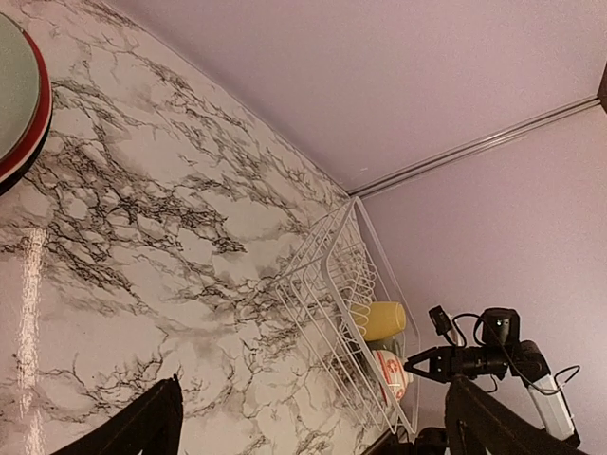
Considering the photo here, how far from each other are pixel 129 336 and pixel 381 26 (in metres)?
0.618

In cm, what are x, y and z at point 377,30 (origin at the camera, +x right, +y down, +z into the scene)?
(12.8, -38.0, 50.9)

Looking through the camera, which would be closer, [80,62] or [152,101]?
[80,62]

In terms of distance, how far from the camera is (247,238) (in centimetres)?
47.4

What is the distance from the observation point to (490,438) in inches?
2.45

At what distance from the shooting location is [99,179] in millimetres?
277

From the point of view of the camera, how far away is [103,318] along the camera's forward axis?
9.39 inches

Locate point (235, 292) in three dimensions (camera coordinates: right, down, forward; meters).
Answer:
(-0.098, 0.078, 0.411)

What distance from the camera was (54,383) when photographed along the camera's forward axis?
0.175 meters

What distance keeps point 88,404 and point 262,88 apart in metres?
0.603

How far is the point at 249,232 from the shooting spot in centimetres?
48.5

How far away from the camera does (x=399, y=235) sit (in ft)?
3.173

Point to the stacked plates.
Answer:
(17, 104)

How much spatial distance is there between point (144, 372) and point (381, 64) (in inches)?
25.91

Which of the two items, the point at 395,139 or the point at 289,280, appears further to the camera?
the point at 395,139

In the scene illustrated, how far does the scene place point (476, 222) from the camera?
851 millimetres

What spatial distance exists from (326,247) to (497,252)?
501 millimetres

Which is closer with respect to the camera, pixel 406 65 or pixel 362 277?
pixel 406 65
